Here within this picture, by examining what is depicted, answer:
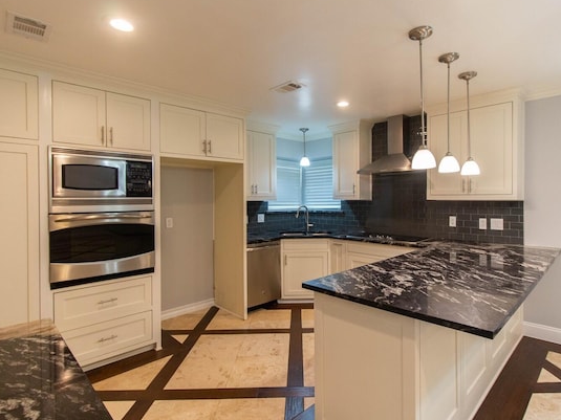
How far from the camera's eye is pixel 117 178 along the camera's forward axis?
2.76m

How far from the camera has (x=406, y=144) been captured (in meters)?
3.82

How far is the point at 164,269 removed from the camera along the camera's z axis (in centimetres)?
387

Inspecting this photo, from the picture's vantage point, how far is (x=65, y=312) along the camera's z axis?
2585 mm

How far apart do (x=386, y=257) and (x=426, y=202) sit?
87cm

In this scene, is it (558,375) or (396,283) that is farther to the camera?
(558,375)

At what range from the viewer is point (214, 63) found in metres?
2.42

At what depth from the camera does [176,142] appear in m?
3.12

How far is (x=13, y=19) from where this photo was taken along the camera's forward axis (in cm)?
189

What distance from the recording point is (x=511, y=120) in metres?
2.82

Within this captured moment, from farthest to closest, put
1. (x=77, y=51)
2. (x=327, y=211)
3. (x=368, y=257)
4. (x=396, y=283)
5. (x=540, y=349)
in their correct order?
(x=327, y=211), (x=368, y=257), (x=540, y=349), (x=77, y=51), (x=396, y=283)

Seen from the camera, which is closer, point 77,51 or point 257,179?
point 77,51

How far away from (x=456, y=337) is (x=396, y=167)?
82.7 inches

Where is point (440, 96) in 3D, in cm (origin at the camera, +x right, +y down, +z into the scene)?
(160, -113, 306)

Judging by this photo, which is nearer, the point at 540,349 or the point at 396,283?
the point at 396,283

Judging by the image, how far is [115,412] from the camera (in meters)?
2.20

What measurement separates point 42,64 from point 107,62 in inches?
17.5

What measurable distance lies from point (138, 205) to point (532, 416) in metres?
3.28

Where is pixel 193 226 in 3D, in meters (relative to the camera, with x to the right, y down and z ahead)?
(-1.08, 0.21, 4.08)

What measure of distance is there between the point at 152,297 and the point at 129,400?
0.89 m

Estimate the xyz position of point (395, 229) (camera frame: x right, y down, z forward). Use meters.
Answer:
(1.50, 0.26, 4.02)

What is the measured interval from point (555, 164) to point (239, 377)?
3391 millimetres

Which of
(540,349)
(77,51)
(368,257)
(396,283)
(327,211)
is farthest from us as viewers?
(327,211)
